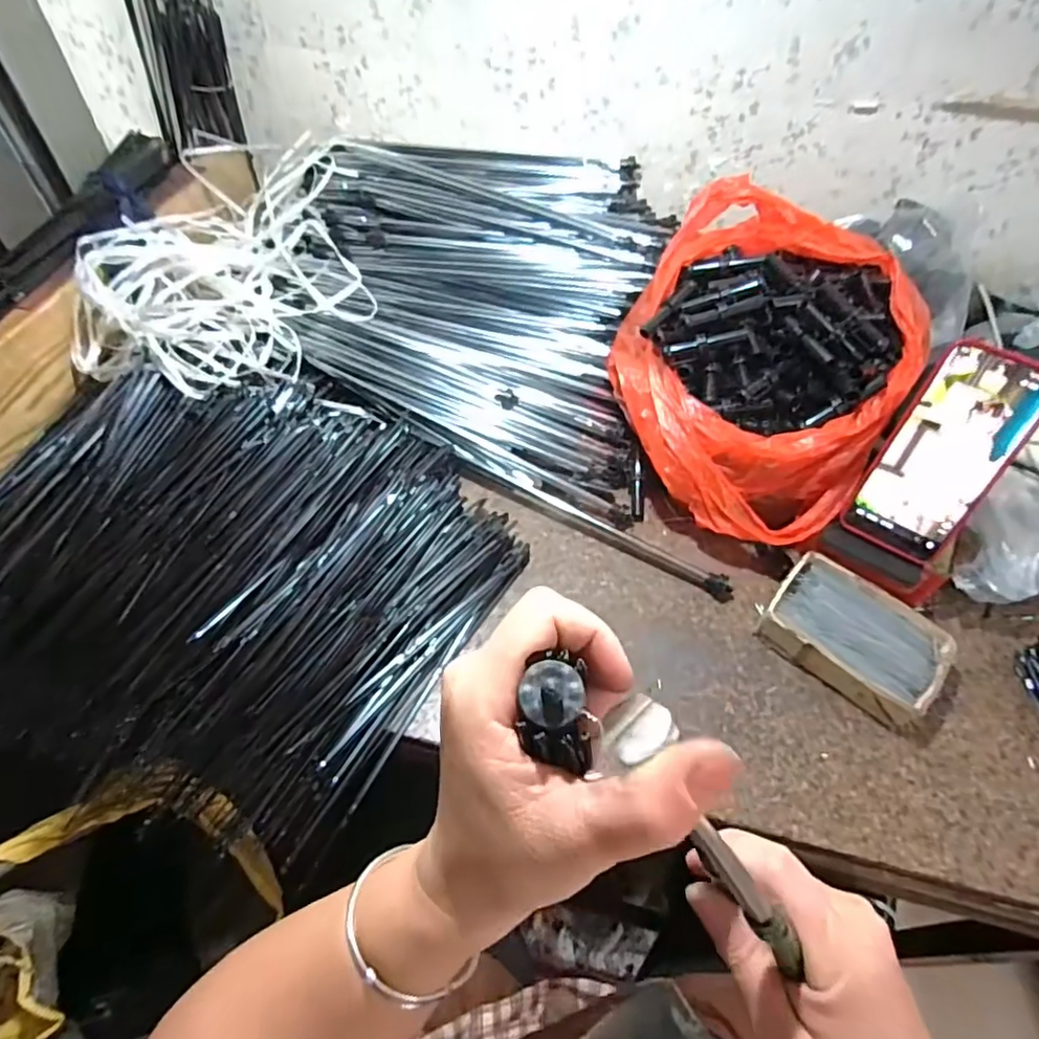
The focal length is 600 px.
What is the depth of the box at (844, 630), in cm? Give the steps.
Edge pixels: (780, 585), (940, 694)
Actual size: about 16.0 cm
Size in the image = sqrt((940 - 780)^2 + (694 - 585)^2) = 194 px
Depth = focal length * actual size / size in the image = 600 * 16.0 / 194 = 49.5 cm
